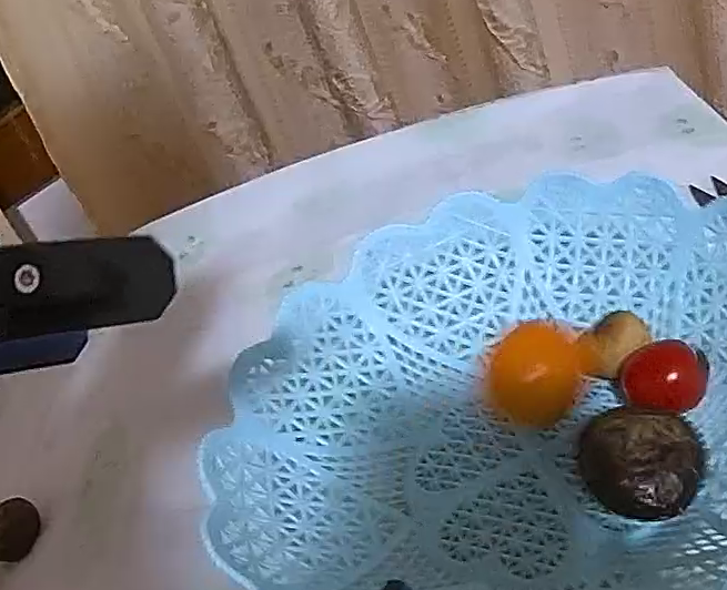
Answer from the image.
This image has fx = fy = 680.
Point (519, 1) sits 0.596 m from the camera.
Of the two, point (396, 468) and point (162, 516), the one nearest the camera is point (396, 468).
Between point (536, 338) and point (488, 290), the nearer to the camera turns out to be point (536, 338).
Comparing how far point (385, 187) and point (323, 313) are from the camera, the nearer is point (323, 313).
Point (385, 187) and point (536, 338) sit about 0.259 m from each other.
Straight-line distance, point (396, 468) to point (162, 516): 0.127 m.
